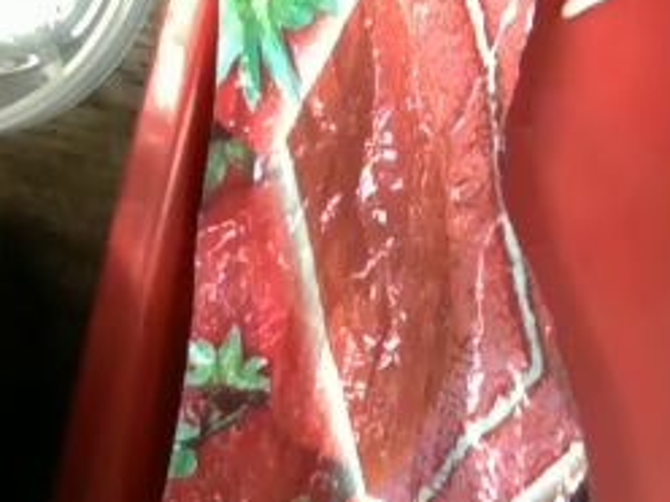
<question>I want to know how far the point at (522, 138) is from the point at (241, 109). (Unit: centimetres) No need to be exact. Spell it out.</question>
<answer>Three centimetres.</answer>
<question>How far off is the point at (398, 182) from whoever took this picture, in centimetres? No need to be exact. Spell it out.</question>
<answer>Eight centimetres.</answer>
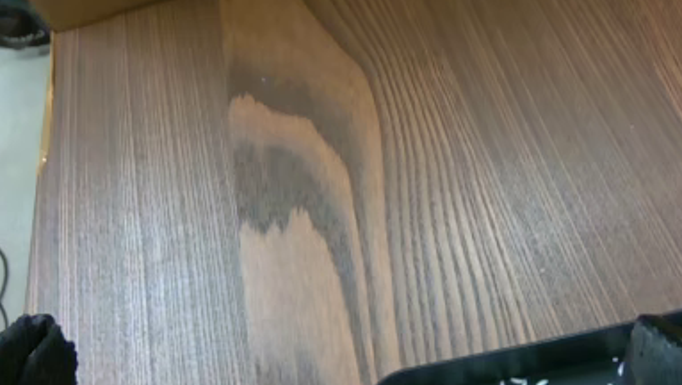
<question>I want to know how far the point at (292, 15) is from the point at (561, 318). (Unit: centimetres) No need to be exact. Spell it out.</question>
<answer>Twenty-seven centimetres.</answer>
<question>How far off is the point at (308, 214) from whoever took this picture, in centimetres? No need to be exact. Spell it out.</question>
<answer>Thirty-five centimetres.</answer>
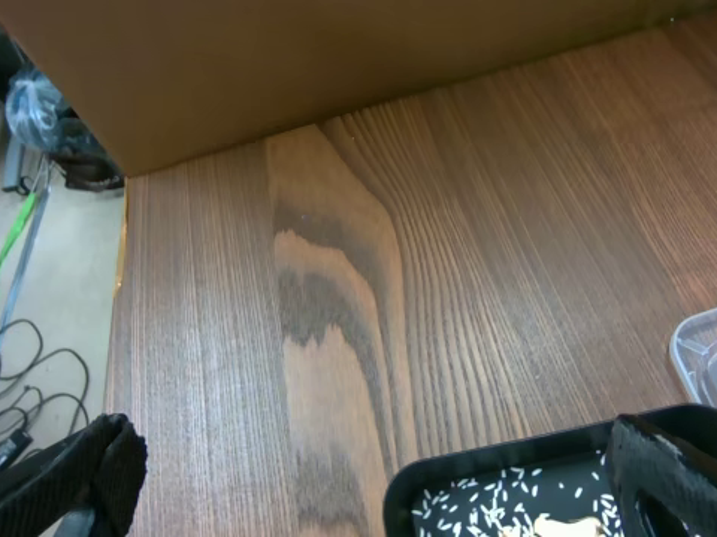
<question>I want to know how far the point at (672, 99) is from the point at (545, 170). (Unit: centimetres) No need to be exact. Spell it out.</question>
<answer>Twelve centimetres.</answer>
<question>How far off is the point at (516, 321) from whoever took this picture, in centimetres? No need to be exact. Spell it out.</question>
<answer>Thirty-two centimetres.</answer>
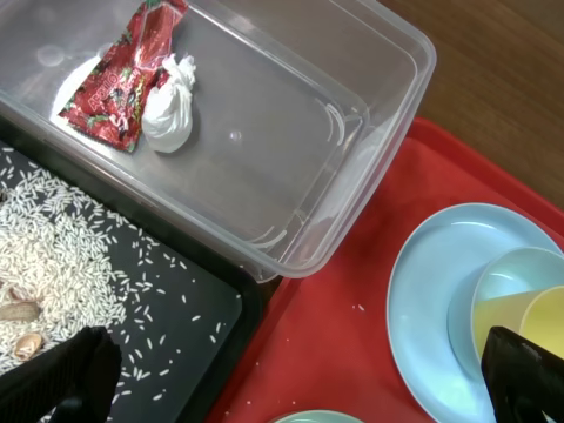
<question>I want to know how far the point at (413, 193) is from the point at (200, 141). (Unit: centimetres) No need to be exact. Spell it out.</question>
<answer>Nineteen centimetres.</answer>
<question>How far off is the point at (182, 183) from whoever took this picture, in centimetres? No need to be exact. Spell it out.</question>
<answer>Thirty centimetres.</answer>
